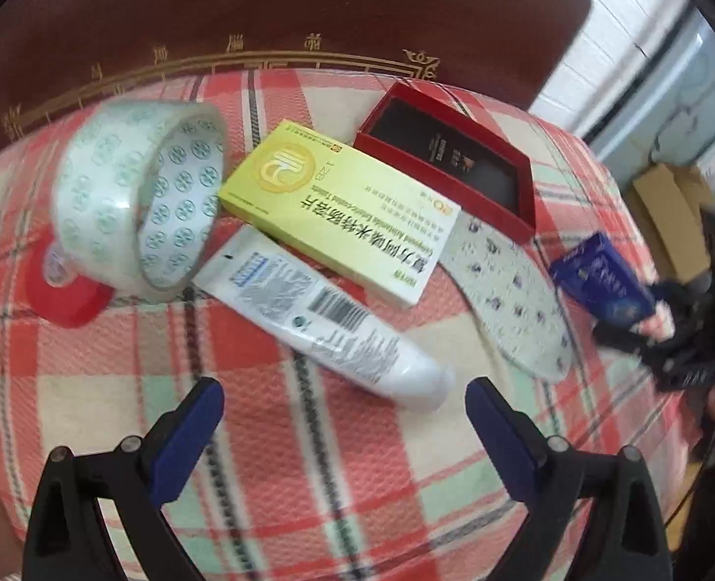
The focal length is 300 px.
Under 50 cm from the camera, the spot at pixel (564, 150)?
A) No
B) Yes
B)
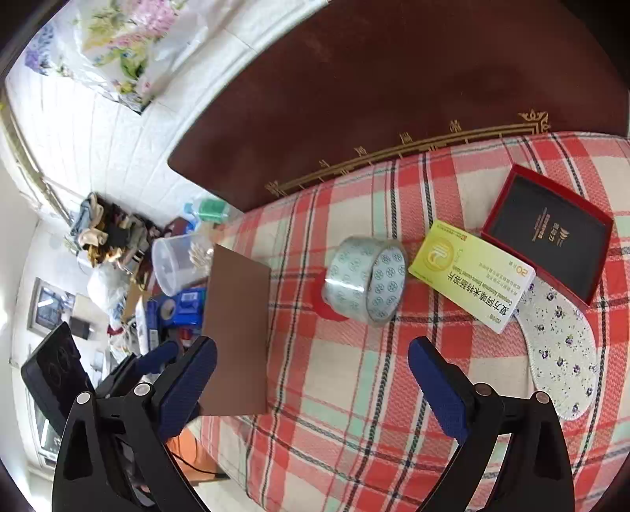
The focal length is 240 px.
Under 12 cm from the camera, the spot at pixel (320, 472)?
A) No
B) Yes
A)
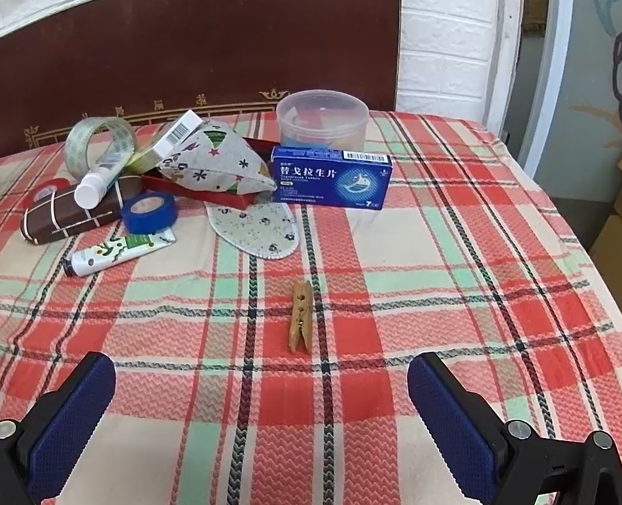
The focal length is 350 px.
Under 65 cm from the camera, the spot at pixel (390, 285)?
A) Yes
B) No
A)
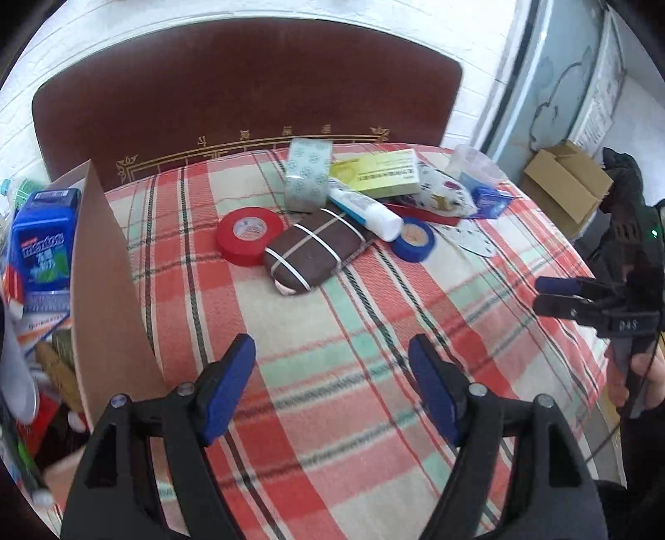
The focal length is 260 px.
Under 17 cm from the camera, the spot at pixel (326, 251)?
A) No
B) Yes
A)
